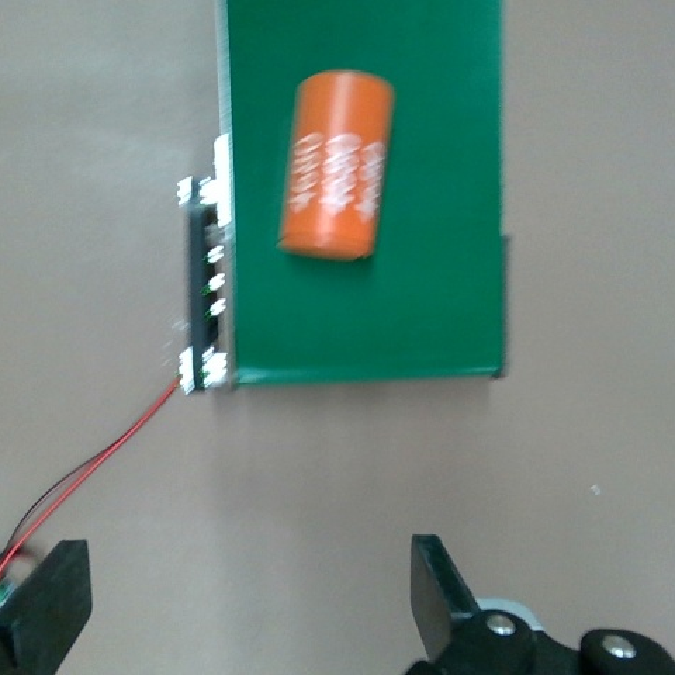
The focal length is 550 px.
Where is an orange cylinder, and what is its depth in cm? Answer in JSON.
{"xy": [336, 166], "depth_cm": 27.1}
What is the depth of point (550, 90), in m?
0.36
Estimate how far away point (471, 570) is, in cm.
38.6
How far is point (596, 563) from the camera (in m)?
0.39
